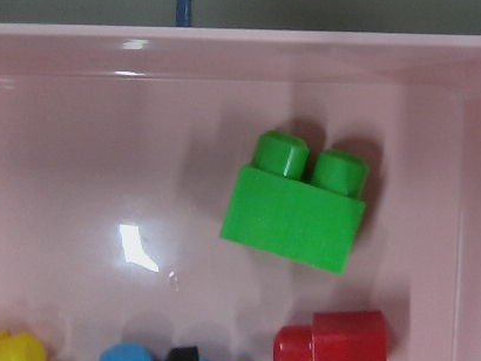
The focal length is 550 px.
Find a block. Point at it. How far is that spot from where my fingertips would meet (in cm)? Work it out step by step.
Where the fingertips would meet: at (362, 356), depth ≈ 16.0 cm
Block: at (288, 216), depth ≈ 27.4 cm
Forward = object depth - fingertip depth = 27.4 - 16.0 = 11.4 cm
Right of the fingertips ≈ -2.9 cm
Down from the fingertips ≈ -3.0 cm
Distance = √(forward² + right² + down²) = √(11.4² + (-2.9)² + (-3.0)²) = 12.1 cm
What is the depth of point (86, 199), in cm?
30.9
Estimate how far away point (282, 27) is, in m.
0.30
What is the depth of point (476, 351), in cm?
28.1
